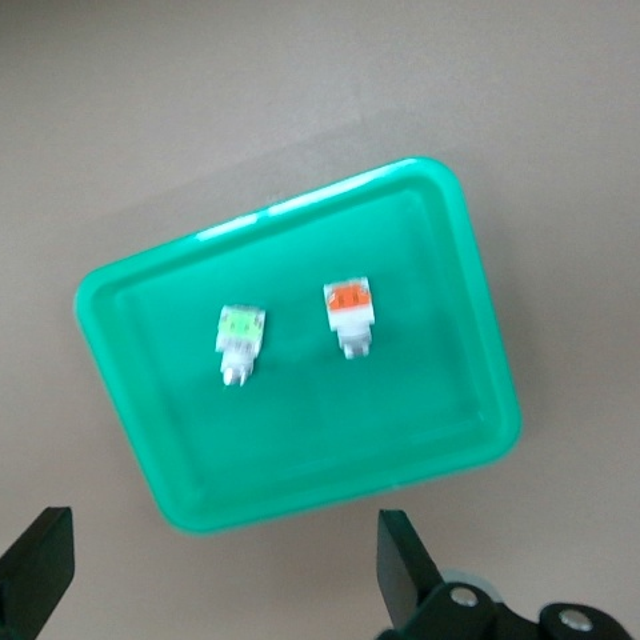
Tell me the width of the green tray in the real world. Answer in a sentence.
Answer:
The green tray measures 13.0in across.
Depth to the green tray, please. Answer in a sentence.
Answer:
The depth at the green tray is 18.0in.
